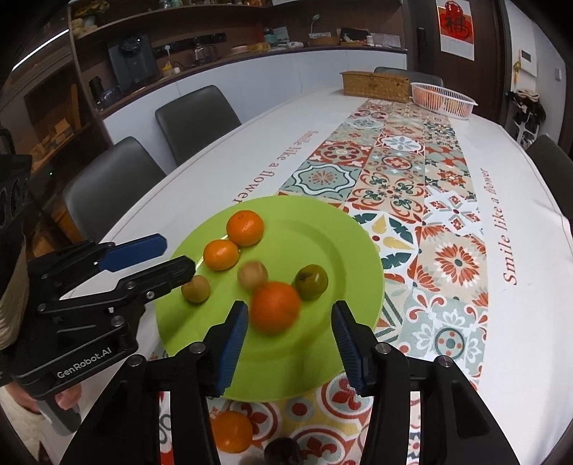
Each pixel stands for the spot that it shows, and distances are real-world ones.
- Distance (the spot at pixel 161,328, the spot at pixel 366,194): 28.8 centimetres.
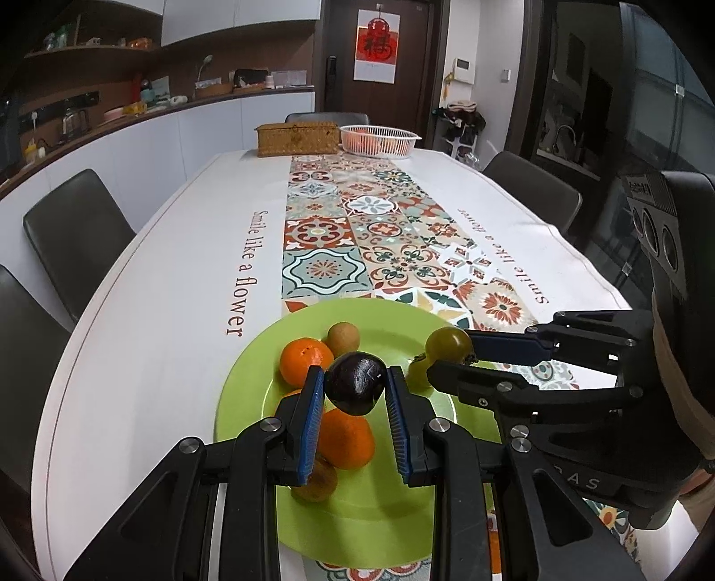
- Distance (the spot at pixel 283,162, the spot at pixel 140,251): 49.5 centimetres.
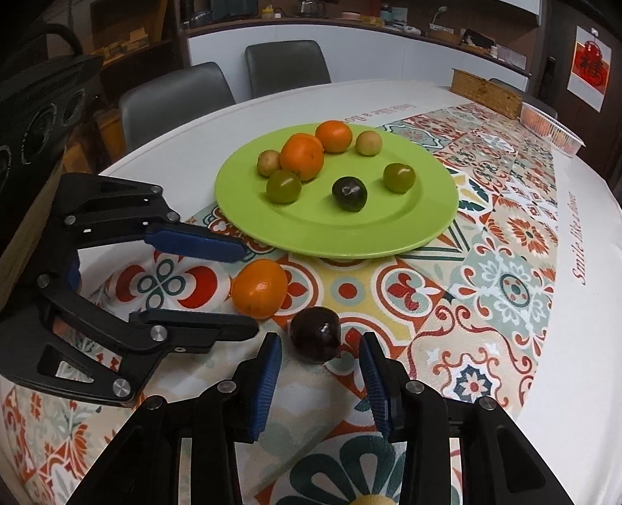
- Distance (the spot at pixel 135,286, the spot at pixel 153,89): 78.7 centimetres.
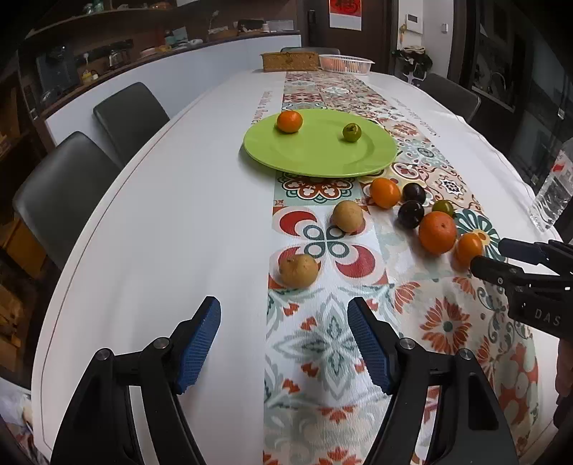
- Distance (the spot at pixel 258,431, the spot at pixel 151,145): 50.5 centimetres.
